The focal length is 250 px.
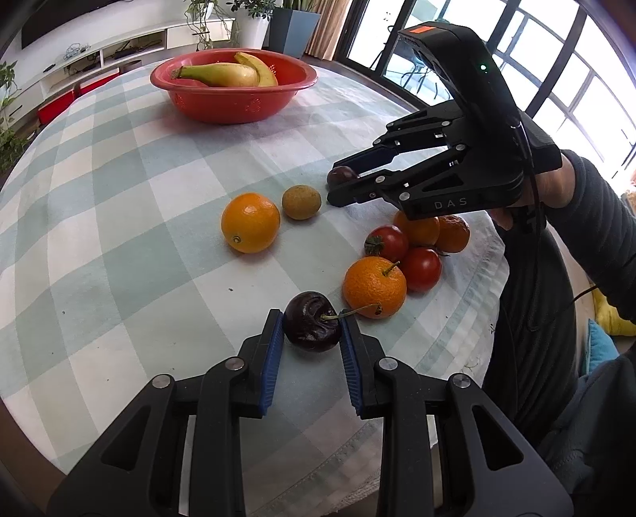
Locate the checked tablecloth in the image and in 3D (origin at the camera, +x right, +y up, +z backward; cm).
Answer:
(119, 223), at (-14.1, 2.3, -14.0)

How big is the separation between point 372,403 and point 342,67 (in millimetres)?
2750

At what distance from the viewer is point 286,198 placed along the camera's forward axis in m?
0.17

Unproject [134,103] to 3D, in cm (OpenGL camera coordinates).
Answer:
(-24.3, 20.8, -22.5)

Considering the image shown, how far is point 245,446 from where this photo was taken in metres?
0.09

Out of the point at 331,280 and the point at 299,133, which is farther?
the point at 299,133

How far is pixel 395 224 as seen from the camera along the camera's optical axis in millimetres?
181

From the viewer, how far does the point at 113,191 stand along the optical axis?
15.1cm

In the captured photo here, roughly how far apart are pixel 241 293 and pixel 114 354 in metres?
0.09

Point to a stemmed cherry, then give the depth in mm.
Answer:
[312, 328], 106 mm

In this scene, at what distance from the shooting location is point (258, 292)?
5.68 inches

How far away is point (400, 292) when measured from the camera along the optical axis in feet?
0.45

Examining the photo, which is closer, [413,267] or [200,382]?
[200,382]

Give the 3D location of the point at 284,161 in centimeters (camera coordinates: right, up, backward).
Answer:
(-2.4, 8.5, -21.2)

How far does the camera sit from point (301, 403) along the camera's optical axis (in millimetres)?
114

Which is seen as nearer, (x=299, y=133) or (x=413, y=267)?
(x=413, y=267)

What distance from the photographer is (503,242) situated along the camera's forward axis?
22.9 centimetres

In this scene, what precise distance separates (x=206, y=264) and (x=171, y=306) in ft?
0.12

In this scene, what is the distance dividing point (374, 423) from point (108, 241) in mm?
210
